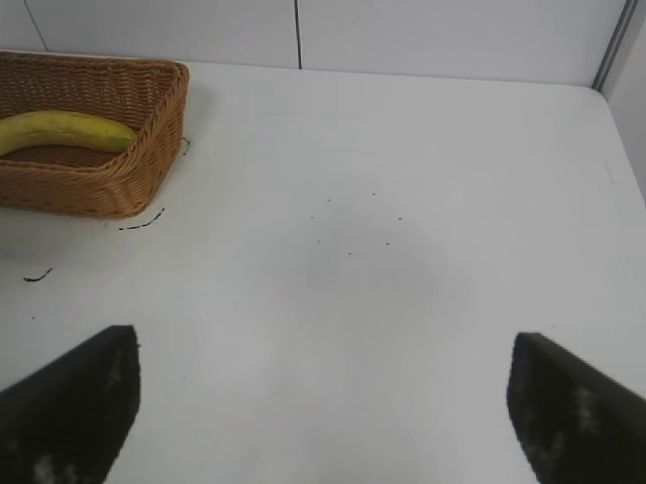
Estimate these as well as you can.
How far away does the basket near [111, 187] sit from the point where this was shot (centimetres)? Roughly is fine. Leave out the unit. 45
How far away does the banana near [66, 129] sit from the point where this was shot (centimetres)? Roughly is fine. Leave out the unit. 57
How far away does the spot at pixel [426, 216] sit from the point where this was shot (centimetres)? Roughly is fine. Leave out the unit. 51
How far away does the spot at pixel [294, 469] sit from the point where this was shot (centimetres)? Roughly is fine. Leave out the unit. 34
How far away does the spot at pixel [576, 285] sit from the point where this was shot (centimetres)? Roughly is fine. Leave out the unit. 45
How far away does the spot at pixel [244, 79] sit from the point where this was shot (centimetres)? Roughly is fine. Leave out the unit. 71
